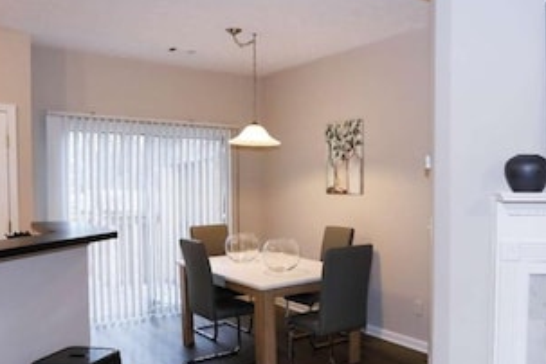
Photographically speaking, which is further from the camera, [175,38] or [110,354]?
[175,38]

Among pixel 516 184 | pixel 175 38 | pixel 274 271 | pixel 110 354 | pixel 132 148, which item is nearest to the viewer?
pixel 516 184

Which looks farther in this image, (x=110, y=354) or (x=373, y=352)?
(x=373, y=352)

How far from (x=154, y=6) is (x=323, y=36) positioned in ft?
4.61

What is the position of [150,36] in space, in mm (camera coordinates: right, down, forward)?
(-1002, -1246, 4639)

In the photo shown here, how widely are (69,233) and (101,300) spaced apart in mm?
2619

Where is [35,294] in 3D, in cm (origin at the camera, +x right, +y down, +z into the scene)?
(-112, 55, 268)

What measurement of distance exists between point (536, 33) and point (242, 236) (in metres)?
3.04

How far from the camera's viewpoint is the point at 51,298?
277 cm

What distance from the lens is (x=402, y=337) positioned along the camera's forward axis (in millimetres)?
4213

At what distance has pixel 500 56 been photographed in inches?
86.9

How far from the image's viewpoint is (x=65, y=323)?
286 cm

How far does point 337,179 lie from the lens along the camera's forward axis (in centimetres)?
500

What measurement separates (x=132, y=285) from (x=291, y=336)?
2314 millimetres

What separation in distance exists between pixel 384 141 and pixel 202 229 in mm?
2056

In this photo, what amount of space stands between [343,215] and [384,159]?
81 centimetres

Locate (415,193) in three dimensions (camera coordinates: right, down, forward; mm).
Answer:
(1235, 102, 4125)

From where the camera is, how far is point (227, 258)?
4.47m

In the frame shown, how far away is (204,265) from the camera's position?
3.76m

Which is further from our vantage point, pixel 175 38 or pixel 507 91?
pixel 175 38

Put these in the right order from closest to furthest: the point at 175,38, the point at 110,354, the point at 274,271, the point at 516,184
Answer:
1. the point at 516,184
2. the point at 110,354
3. the point at 274,271
4. the point at 175,38

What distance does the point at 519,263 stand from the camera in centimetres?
212

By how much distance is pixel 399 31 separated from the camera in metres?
4.20
